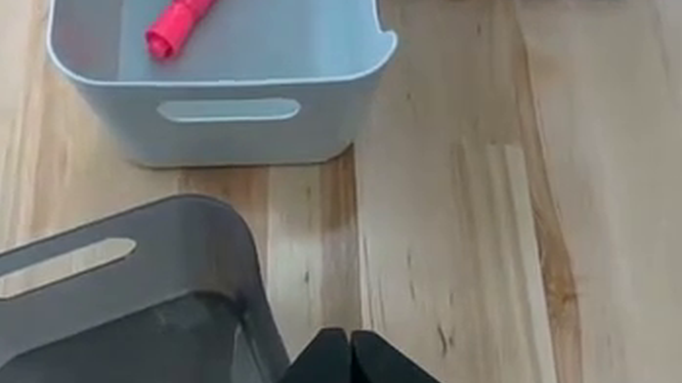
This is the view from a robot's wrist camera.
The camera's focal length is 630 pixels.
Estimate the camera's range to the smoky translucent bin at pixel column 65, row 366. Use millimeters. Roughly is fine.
268 millimetres
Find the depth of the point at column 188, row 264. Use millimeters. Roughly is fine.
268 millimetres
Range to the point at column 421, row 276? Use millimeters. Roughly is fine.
305 millimetres
